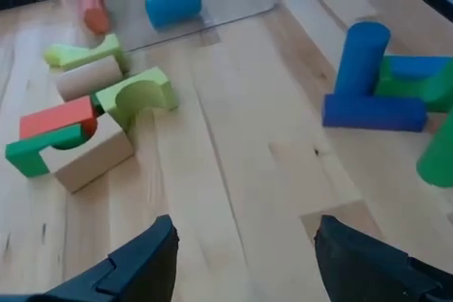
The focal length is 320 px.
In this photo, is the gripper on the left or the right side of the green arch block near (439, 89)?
left
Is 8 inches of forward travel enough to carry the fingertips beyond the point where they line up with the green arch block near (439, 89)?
yes
